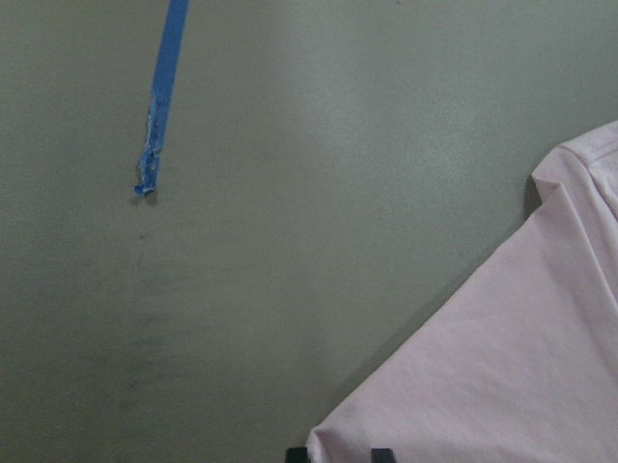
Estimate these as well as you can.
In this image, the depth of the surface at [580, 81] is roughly 0.252 m.
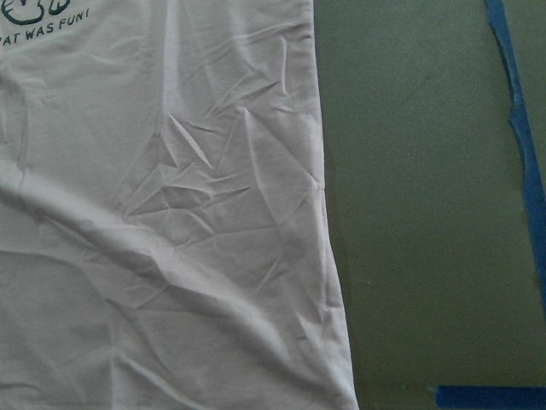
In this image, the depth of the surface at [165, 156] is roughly 0.268 m.
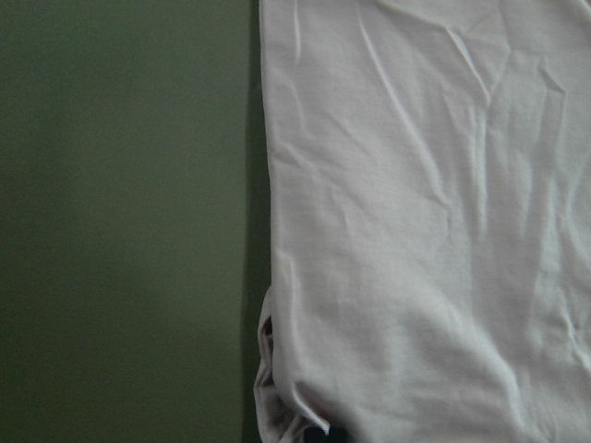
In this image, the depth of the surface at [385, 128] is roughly 0.176 m.
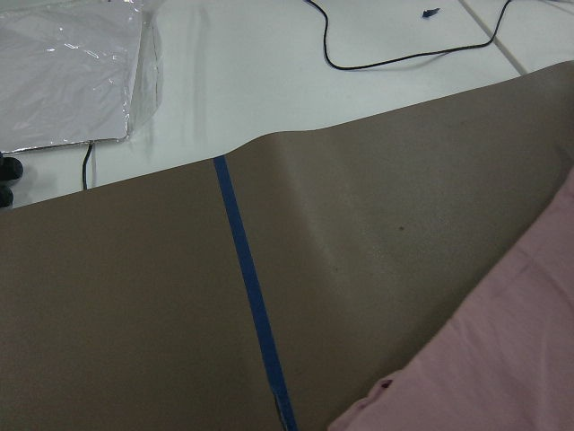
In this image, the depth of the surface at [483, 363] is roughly 0.266 m.
